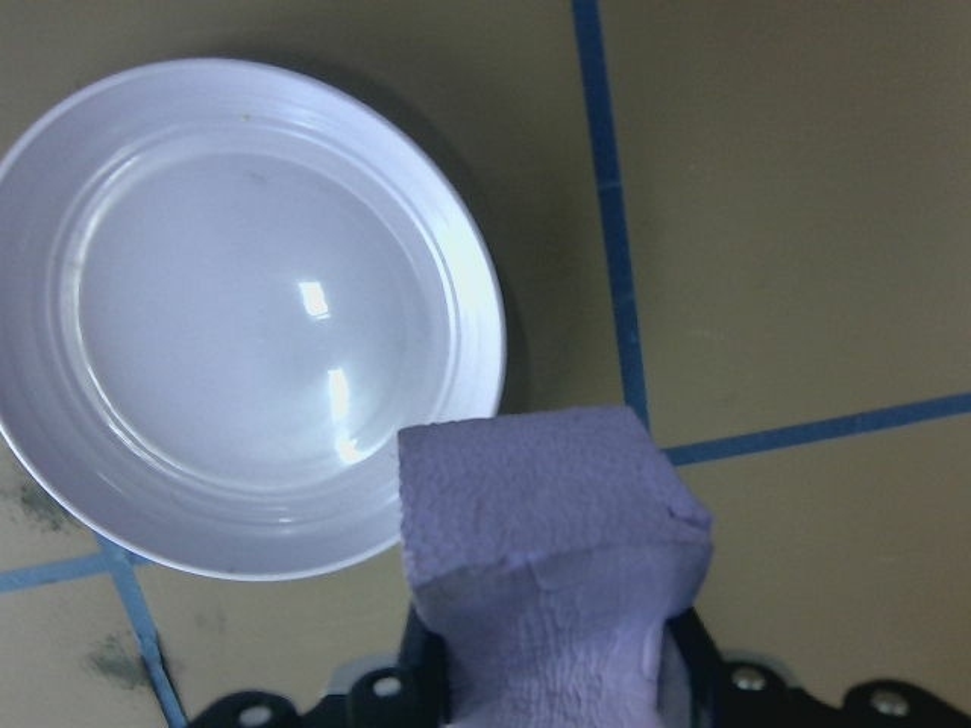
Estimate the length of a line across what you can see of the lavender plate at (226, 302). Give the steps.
Real span ≈ 19.8 cm
Edge pixels: (253, 64), (253, 581)
Span in pixels = 581 - 64 = 517 px
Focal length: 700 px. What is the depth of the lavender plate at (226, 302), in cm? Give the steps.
Distance = focal length * real span / span in pixels = 700 * 19.8 / 517 = 26.8 cm
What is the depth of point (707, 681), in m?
0.111
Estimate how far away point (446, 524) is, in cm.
13.6
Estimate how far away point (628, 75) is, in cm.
26.5
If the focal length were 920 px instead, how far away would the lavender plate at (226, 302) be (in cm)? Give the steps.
Distance = focal length * real span / span in pixels = 920 * 19.8 / 517 = 35.2 cm
